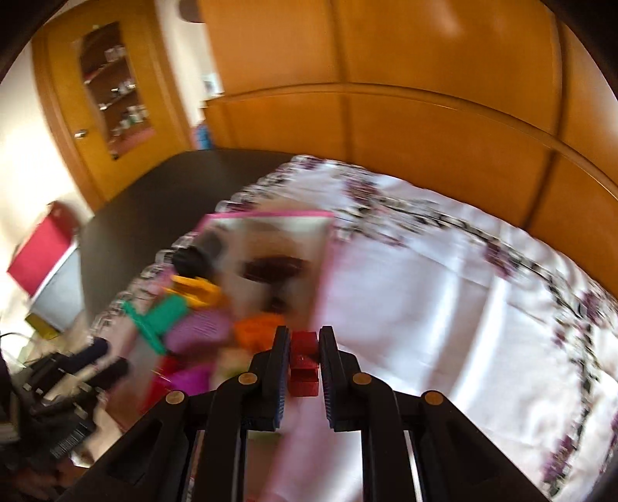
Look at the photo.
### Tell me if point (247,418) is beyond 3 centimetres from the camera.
Yes.

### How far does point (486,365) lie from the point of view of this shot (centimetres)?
Looking through the camera, point (486,365) is about 16.2 centimetres away.

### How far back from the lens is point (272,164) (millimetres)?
The estimated depth of point (272,164) from the camera is 486 millimetres.

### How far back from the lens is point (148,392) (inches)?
From the viewpoint of this photo, point (148,392) is 6.8 inches away.

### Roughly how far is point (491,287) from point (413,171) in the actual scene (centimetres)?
Straight-line distance, point (491,287) to point (413,171): 26.9 centimetres.

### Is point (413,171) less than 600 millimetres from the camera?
Yes.

